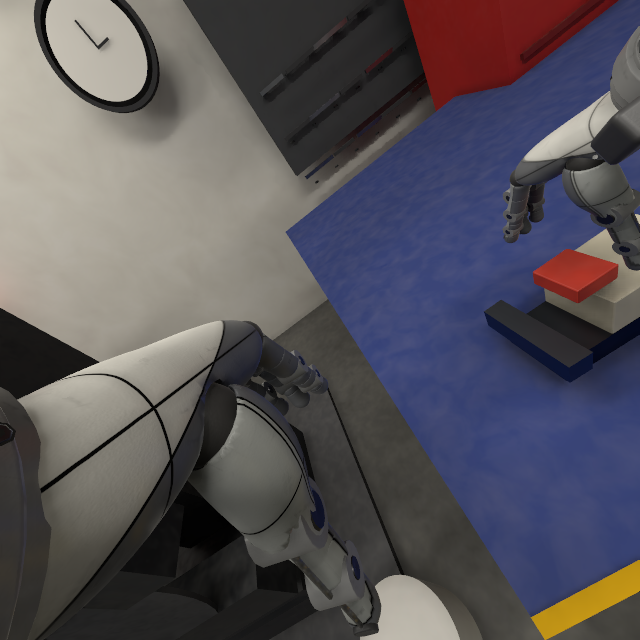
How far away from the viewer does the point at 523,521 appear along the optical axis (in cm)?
31.3

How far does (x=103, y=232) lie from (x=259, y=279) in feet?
3.270

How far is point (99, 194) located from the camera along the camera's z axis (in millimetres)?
1626

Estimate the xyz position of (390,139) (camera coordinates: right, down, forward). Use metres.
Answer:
(0.476, -1.219, 1.888)

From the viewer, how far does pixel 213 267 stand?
2.014 m

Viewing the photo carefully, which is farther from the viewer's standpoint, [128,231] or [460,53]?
[128,231]

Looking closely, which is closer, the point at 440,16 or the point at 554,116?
the point at 554,116

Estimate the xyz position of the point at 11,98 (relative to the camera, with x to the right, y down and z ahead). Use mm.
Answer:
(-1487, -1067, 1348)

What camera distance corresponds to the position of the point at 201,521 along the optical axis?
110.4cm

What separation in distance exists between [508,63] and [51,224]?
2.379 meters

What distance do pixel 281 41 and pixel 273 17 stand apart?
3.37 inches

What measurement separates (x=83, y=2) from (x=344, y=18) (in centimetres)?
110.8

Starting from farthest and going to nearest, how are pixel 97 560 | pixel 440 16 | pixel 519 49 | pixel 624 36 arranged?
1. pixel 440 16
2. pixel 519 49
3. pixel 624 36
4. pixel 97 560

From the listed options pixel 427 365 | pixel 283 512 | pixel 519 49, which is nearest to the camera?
pixel 283 512

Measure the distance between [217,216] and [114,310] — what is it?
1.005 metres

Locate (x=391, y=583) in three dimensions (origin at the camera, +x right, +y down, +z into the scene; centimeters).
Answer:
(19.6, 72.2, 76.6)

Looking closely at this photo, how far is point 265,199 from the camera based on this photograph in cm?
187.4

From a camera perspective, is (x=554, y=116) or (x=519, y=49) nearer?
(x=554, y=116)

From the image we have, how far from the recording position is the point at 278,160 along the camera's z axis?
1.777 m

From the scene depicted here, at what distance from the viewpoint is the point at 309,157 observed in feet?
5.401

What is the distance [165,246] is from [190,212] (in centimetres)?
28.8

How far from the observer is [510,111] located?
3.071 feet

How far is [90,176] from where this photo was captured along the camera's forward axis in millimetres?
1574
